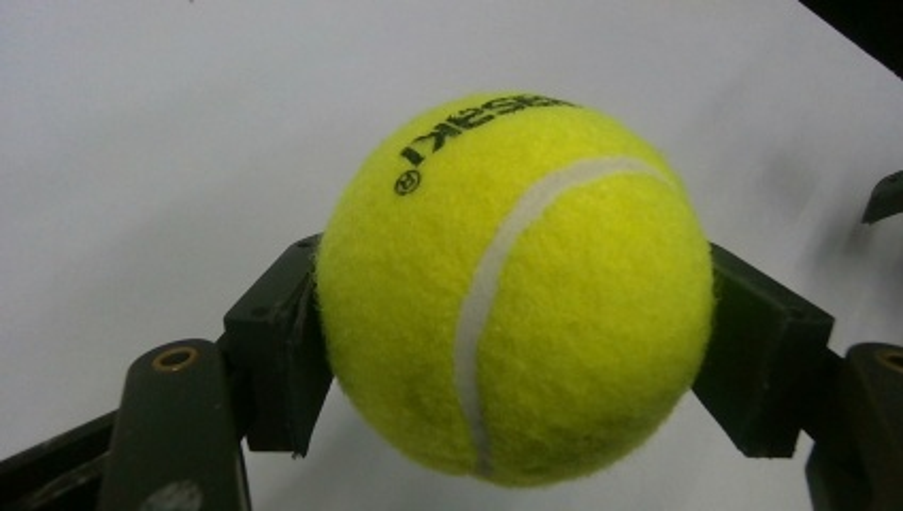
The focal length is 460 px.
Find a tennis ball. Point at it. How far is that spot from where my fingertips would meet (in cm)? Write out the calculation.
Where the fingertips would meet: at (493, 264), depth: about 11.2 cm
Tennis ball: at (516, 260), depth: about 5.9 cm
Forward = object depth - fingertip depth = 5.9 - 11.2 = -5.3 cm
Right of the fingertips: about -0.2 cm
Down from the fingertips: about -0.1 cm
Straight-line distance = sqrt(forward^2 + right^2 + down^2) = sqrt((-5.3)^2 + (-0.2)^2 + (-0.1)^2) = 5.3 cm
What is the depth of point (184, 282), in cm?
15.6
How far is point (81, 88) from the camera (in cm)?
17.5
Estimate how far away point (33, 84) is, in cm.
17.0
